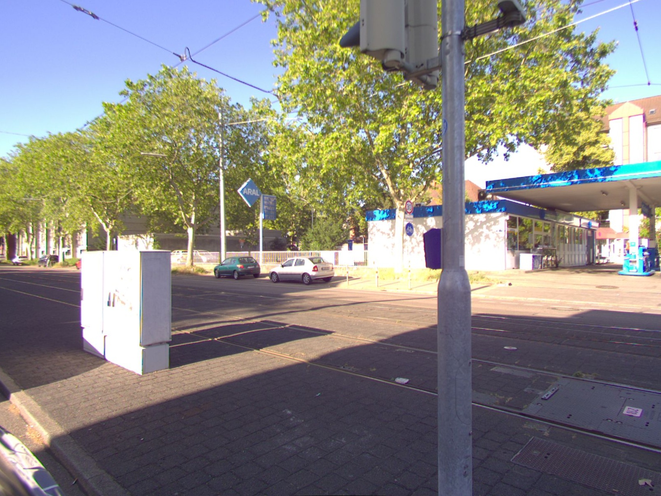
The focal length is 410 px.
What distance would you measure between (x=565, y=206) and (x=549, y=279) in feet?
45.9

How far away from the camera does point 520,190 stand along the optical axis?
875 inches

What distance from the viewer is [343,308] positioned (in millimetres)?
9894

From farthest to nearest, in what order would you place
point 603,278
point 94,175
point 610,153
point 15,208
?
1. point 15,208
2. point 610,153
3. point 94,175
4. point 603,278

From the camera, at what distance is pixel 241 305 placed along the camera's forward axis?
11106 mm

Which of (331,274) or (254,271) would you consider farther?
(254,271)

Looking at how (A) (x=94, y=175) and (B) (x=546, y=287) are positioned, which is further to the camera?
(A) (x=94, y=175)

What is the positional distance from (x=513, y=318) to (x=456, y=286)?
31.0 ft

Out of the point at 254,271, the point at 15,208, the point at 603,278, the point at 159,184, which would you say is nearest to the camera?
the point at 603,278

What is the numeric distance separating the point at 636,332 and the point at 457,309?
3849 millimetres

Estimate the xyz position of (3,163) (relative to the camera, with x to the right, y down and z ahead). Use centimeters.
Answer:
(-4958, -1251, 6407)

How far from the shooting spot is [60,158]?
3782 cm

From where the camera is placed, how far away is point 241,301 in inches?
477

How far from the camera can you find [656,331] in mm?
6783

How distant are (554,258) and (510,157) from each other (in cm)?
955

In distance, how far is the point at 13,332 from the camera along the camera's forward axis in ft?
24.8

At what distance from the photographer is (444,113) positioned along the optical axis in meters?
1.85

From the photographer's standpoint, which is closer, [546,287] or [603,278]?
[546,287]

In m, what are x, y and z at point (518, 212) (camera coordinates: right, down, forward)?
(11.01, -2.03, 23.73)

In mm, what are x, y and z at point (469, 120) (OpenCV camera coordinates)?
(649, -581, 1905)

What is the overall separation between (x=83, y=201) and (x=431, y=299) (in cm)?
4256

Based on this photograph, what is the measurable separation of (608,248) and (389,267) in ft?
123

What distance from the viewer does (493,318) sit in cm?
835
